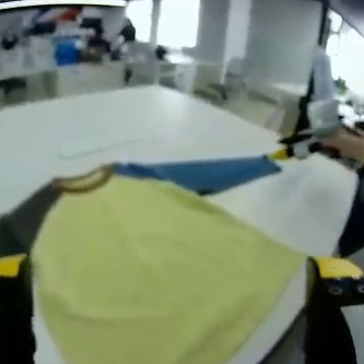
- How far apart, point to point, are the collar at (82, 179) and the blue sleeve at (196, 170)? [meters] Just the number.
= 0.26
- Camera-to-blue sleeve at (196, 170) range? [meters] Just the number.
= 0.55
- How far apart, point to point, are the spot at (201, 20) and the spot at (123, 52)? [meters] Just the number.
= 2.48
